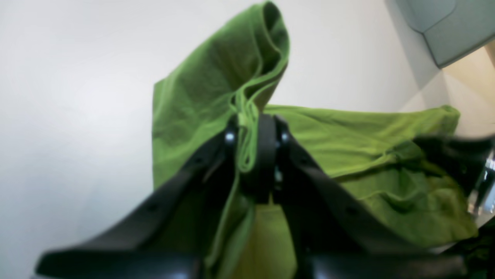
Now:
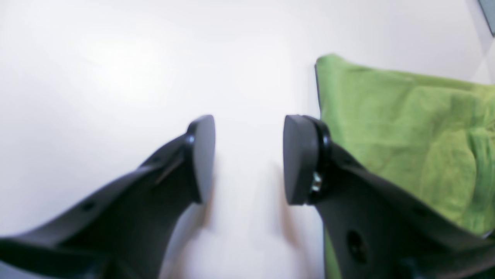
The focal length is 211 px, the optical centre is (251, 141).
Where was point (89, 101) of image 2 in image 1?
[79, 127]
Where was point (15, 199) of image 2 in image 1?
[15, 199]
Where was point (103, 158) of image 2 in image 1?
[86, 169]
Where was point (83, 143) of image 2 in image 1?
[71, 157]
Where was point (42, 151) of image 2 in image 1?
[40, 163]
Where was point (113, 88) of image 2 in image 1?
[98, 117]
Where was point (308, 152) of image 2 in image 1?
moved
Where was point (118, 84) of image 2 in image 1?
[102, 115]
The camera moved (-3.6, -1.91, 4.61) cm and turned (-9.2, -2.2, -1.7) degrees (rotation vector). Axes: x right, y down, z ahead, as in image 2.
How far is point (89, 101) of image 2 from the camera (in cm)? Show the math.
In image 1: (79, 127)
Lens distortion: small
Corrected for the turn = (79, 127) rotated by (9.2, 2.2, 1.7) degrees = (89, 88)
Shift in y = 88 - 101 = -13 px
Pixels from centre = 88 - 141 = -53 px
Depth = (focal length * move down - pixels from centre * move ahead) / shift = (211 * (-1.91) - (-53) * 4.61) / (-13) = (-403.01 - (-244.33)) / (-13) = -158.68 / (-13) = 12.2 cm
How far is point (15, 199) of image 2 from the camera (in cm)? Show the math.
In image 1: (15, 199)
Lens distortion: too large to triangulate
Depth: about 10.9 cm
